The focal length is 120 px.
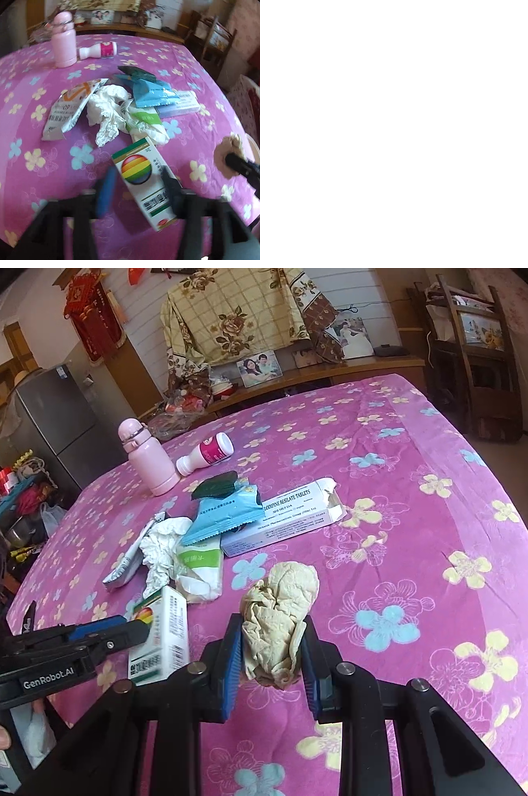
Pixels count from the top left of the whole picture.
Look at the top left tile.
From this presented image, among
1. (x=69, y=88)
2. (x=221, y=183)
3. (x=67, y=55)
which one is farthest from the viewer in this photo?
(x=67, y=55)

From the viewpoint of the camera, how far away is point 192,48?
44.74 inches

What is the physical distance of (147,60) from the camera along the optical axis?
0.350 meters

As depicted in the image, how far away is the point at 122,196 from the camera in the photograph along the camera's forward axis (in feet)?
0.444

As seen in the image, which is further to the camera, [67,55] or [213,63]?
[213,63]

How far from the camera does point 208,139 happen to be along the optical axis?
203 mm

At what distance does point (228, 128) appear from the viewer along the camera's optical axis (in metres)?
0.235

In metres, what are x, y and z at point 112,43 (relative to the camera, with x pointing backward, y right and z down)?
(-0.292, -0.055, -0.254)

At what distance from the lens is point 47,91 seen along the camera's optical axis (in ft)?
0.728

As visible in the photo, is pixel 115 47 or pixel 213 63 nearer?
pixel 115 47

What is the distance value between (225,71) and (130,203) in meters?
1.768

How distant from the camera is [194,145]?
19.1cm

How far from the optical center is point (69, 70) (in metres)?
0.272

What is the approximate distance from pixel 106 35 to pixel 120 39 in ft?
0.364

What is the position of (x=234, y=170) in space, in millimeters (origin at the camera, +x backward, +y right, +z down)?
(-109, 133, 50)

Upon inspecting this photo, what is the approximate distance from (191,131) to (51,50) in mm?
621

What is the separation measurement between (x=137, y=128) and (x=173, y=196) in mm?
112
